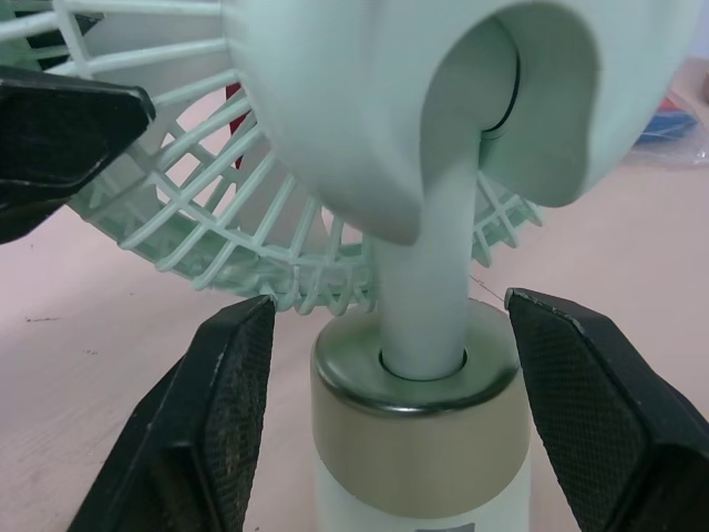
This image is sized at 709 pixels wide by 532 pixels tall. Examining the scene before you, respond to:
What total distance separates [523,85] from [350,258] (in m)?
0.05

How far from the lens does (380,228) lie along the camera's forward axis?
0.213 feet

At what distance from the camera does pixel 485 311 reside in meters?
0.12

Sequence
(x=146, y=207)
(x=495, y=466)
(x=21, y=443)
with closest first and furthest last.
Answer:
(x=146, y=207) → (x=495, y=466) → (x=21, y=443)

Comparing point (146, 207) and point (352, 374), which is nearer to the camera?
point (146, 207)

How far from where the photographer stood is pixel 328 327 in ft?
0.38

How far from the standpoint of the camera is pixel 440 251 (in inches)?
3.19

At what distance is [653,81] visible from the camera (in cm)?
6.2

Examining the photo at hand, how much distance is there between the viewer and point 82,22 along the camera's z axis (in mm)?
71

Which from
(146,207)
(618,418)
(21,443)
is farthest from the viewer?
(21,443)

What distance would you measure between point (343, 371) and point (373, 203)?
5.6 centimetres

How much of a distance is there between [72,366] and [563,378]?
0.927 ft

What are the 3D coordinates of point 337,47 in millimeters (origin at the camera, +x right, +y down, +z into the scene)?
(-2, -27, 54)

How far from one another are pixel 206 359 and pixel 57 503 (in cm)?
20.5

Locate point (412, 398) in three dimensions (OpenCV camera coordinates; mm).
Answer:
(13, 29, 97)

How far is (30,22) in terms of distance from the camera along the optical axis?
0.07 metres

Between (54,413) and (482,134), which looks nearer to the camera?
(482,134)

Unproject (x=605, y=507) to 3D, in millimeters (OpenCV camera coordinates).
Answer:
(37, 36, 64)

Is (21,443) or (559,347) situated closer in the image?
(559,347)

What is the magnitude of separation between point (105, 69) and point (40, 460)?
0.24 meters

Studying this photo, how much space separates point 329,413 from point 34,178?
0.253 ft

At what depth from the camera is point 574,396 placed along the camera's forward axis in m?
0.07

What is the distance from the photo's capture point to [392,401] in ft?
0.32
